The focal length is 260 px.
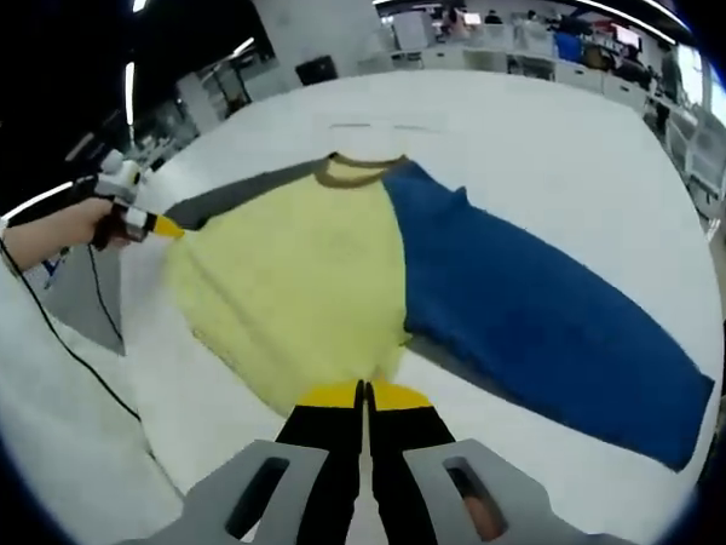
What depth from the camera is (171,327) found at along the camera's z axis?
0.785 feet

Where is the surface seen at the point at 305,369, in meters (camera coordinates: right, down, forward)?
(-0.040, 0.068, 0.168)

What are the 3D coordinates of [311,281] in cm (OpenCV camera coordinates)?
(-4.3, 0.8, 21.4)

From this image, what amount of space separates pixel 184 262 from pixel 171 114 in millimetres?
5783

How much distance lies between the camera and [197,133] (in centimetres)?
402.6

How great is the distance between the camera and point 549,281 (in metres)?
0.151

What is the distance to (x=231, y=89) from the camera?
12.451 ft

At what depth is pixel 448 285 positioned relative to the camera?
0.562 ft

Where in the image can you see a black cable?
(73, 354)

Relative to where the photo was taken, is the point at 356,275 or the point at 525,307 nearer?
the point at 525,307

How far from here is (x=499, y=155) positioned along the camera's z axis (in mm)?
267

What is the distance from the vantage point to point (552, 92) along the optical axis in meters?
0.405

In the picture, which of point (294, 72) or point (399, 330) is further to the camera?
point (294, 72)

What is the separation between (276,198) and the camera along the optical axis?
12.93 inches

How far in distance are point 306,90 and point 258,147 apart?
761 mm

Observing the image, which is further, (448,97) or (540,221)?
(448,97)

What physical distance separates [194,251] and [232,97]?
5.730 metres

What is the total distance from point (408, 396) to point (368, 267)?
4.94 inches

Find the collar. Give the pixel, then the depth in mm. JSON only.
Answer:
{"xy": [352, 171], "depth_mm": 315}
